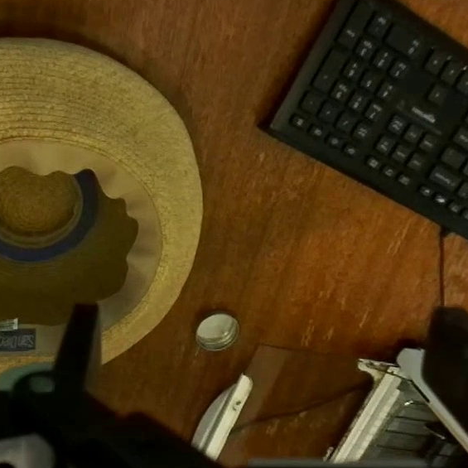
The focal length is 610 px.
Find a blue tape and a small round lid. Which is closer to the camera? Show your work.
Blue tape: at (28, 253), depth: about 53.4 cm
Small round lid: at (218, 331), depth: about 61.2 cm
Compare the depths: 53.4 < 61.2
Closer: blue tape
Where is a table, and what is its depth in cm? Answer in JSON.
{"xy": [273, 259], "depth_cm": 58.7}
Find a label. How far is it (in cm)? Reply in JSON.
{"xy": [2, 340], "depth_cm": 48.6}
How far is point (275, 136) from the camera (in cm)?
51.3
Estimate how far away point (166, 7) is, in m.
0.469
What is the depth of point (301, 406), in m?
0.679
